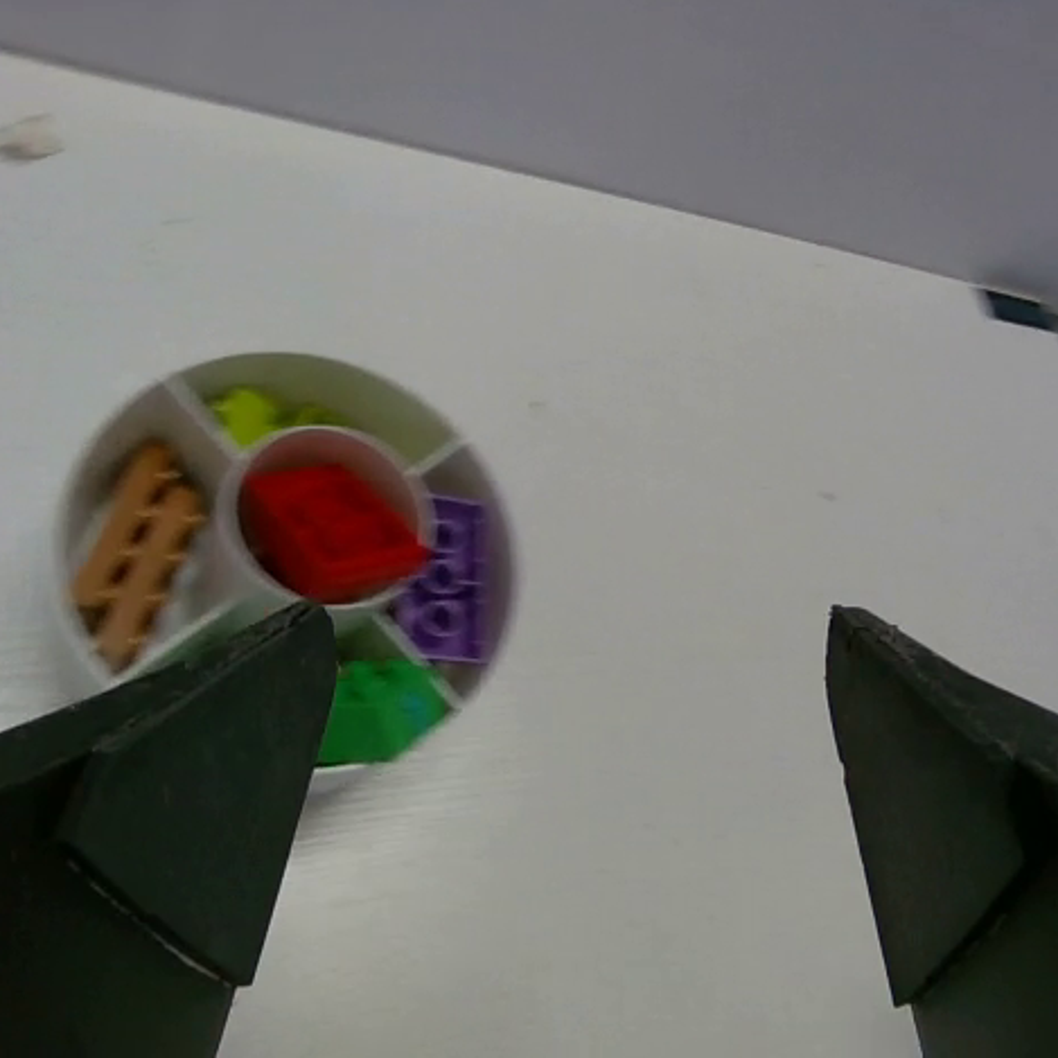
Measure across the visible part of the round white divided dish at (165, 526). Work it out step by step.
Real size: about 14.6 cm
Edge pixels: (58, 522), (509, 540)
Apparent size = sqrt((509 - 58)^2 + (540 - 522)^2) = 451 px
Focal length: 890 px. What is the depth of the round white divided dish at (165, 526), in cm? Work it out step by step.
Depth = focal length * real size / apparent size = 890 * 14.6 / 451 = 28.8 cm
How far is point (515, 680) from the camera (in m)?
0.414
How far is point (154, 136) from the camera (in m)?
0.432
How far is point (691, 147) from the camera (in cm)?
56.2
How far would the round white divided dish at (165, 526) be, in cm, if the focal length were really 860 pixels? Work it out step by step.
Depth = focal length * real size / apparent size = 860 * 14.6 / 451 = 27.8 cm
